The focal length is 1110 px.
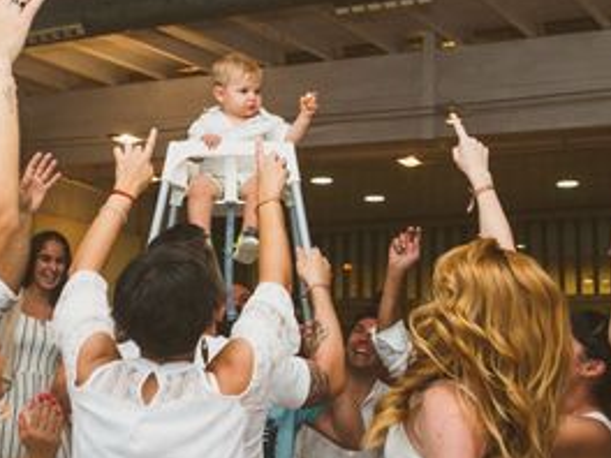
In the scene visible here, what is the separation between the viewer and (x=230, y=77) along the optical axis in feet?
13.8

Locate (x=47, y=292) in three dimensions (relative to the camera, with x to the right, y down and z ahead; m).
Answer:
(-1.22, 0.30, 5.19)

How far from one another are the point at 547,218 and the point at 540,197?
3.50 feet

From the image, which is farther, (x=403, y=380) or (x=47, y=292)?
(x=47, y=292)

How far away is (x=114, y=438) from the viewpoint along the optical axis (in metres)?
2.36

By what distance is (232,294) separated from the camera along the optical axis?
179 inches

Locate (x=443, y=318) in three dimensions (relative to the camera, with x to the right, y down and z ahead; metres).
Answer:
(0.31, 0.20, 2.52)

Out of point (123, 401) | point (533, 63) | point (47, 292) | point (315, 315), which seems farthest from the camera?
point (533, 63)

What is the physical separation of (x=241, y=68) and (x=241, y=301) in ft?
3.90

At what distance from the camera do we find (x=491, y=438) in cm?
245

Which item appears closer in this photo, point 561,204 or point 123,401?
point 123,401

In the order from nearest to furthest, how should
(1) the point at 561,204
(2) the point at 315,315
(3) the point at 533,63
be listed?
(2) the point at 315,315 < (3) the point at 533,63 < (1) the point at 561,204

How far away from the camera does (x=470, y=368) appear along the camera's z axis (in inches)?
96.7

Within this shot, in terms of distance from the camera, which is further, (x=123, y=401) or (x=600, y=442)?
(x=600, y=442)

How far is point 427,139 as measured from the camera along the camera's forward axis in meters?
8.53

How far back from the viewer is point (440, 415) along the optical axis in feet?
7.97

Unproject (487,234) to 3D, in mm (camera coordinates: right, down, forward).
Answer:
(495, 14, 3069)

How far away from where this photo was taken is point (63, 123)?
9852 mm

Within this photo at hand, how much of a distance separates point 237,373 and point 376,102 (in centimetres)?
644

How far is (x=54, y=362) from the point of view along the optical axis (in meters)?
5.05

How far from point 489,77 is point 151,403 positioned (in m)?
6.40

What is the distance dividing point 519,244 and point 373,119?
15.6 feet

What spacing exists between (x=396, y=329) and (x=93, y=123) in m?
5.88
